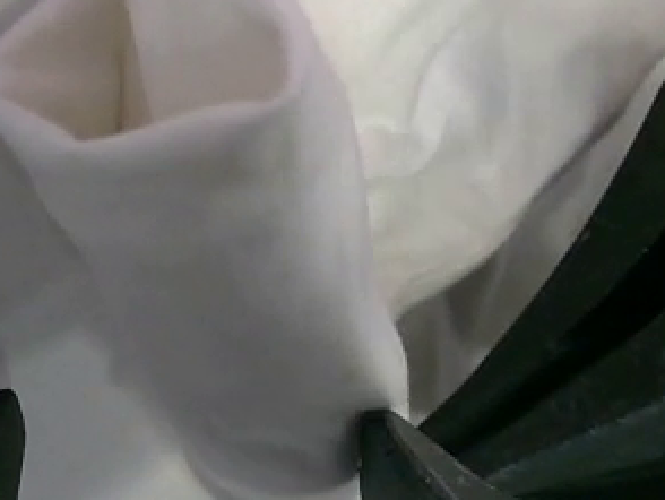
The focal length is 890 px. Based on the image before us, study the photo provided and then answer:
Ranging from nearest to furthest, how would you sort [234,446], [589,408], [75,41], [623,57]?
[75,41], [234,446], [589,408], [623,57]

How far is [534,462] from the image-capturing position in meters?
0.172

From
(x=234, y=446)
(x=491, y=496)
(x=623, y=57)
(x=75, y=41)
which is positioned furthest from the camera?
(x=623, y=57)

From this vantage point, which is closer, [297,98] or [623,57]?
[297,98]

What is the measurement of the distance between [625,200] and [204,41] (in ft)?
0.343

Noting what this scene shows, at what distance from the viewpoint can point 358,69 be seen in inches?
6.48

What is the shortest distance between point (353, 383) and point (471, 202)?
7.5 centimetres

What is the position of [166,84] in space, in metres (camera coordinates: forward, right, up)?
(0.122, -0.023, 0.023)

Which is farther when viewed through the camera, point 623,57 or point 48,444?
point 623,57

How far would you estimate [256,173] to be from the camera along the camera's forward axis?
112 mm

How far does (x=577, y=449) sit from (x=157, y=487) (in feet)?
0.289

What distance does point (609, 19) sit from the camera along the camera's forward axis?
22.0cm

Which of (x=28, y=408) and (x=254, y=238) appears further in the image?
(x=28, y=408)

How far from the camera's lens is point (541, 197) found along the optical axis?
22.3 cm

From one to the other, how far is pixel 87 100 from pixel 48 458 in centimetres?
7.3

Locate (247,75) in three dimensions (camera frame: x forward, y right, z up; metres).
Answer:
(0.116, -0.011, 0.022)

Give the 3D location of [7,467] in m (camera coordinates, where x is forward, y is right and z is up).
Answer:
(0.133, -0.051, -0.034)

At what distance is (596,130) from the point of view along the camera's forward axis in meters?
0.229

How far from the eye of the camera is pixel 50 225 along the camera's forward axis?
0.468 ft

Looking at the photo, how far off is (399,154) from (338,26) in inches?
1.57

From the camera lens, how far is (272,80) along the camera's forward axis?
113 mm

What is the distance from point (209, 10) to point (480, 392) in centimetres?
10.4

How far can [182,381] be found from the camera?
0.142 metres
